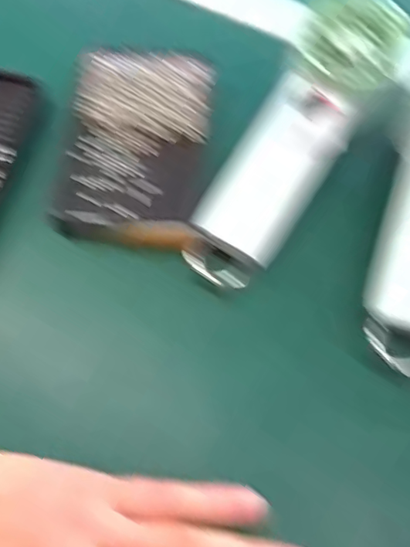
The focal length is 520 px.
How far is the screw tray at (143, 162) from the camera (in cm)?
33.4
